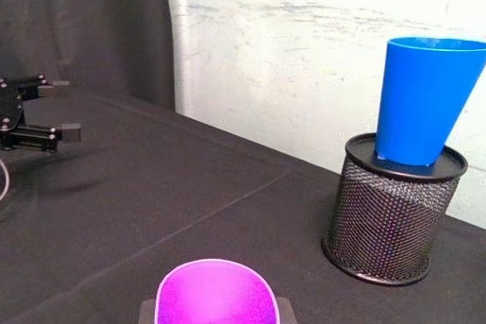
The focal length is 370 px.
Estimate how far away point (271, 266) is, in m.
0.323
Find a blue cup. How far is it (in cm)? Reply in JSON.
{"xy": [430, 75], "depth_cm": 22.9}
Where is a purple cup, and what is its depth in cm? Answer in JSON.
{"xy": [217, 311], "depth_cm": 17.2}
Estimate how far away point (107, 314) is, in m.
0.278
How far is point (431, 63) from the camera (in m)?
0.226
